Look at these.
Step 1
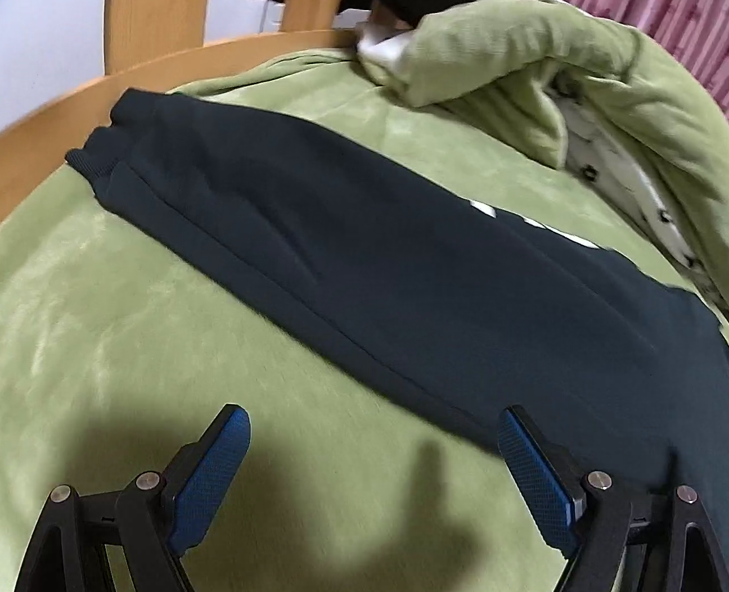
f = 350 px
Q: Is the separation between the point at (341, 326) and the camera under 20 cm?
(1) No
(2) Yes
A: 2
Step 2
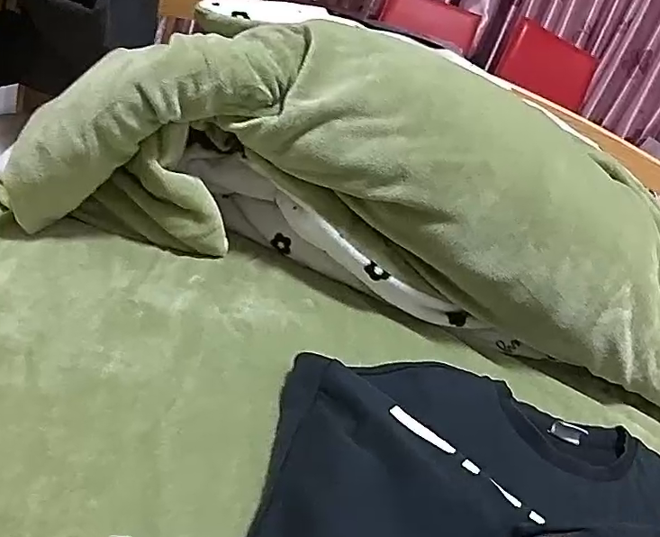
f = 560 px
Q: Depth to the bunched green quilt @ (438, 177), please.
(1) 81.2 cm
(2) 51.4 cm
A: 2
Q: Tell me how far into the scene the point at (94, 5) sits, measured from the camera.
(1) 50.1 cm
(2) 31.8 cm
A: 1
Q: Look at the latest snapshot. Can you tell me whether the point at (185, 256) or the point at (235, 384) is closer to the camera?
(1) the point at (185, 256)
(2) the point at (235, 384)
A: 2
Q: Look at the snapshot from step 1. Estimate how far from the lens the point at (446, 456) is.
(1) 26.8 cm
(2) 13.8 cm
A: 2
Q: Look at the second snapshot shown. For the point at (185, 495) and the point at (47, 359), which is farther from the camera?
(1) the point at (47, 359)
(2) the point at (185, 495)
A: 1
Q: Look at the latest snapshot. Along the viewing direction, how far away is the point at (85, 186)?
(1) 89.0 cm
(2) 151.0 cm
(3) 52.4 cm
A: 3
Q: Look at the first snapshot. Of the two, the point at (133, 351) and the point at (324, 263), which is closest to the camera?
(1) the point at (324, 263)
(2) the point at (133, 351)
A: 2
